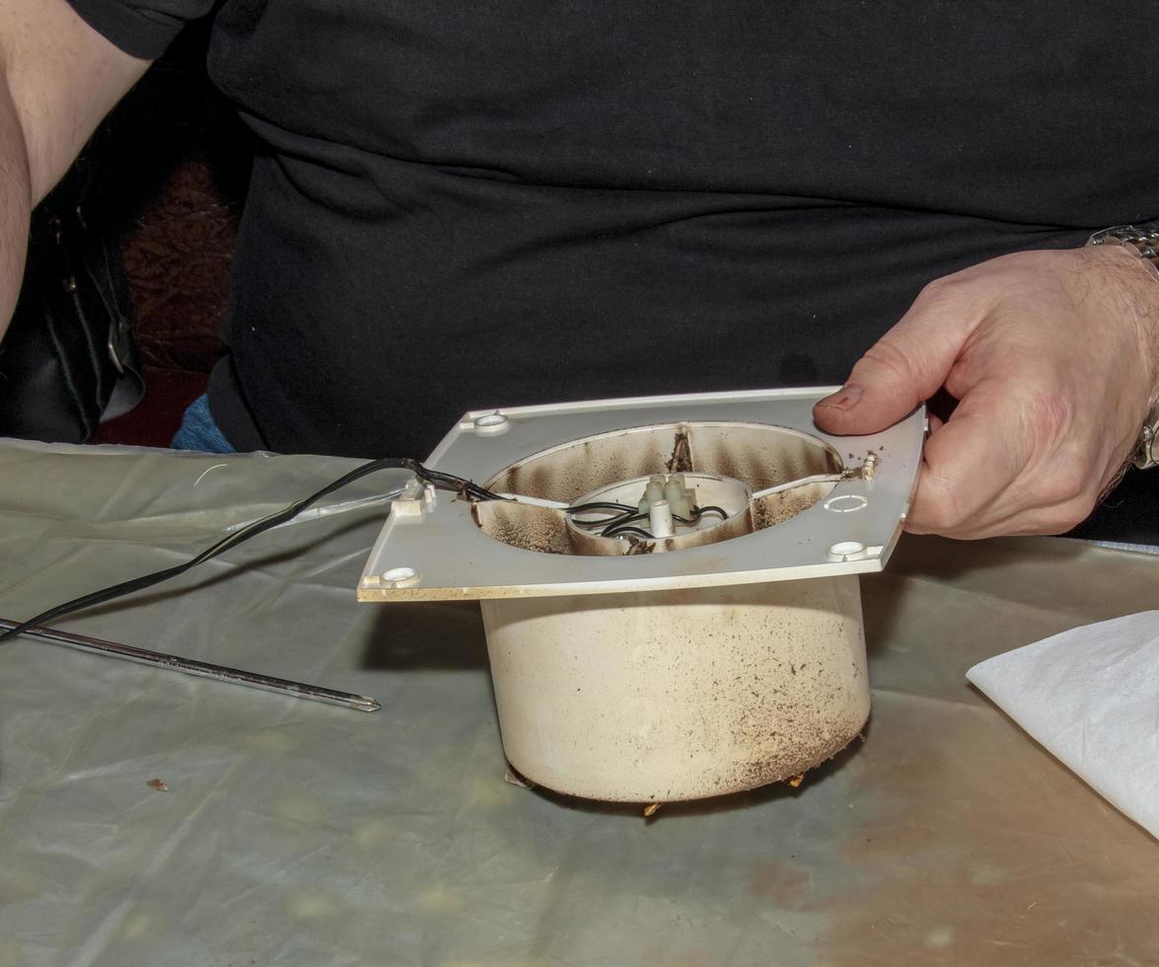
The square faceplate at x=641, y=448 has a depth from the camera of 61.4 cm.
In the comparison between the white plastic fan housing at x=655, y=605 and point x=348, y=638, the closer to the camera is the white plastic fan housing at x=655, y=605.
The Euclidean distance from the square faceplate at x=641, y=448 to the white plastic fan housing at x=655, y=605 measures 11.0 cm.
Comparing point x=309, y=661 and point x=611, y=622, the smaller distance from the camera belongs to point x=611, y=622.
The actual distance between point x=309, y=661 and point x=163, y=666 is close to 5.2 cm.
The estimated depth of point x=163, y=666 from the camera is 65.8 cm.
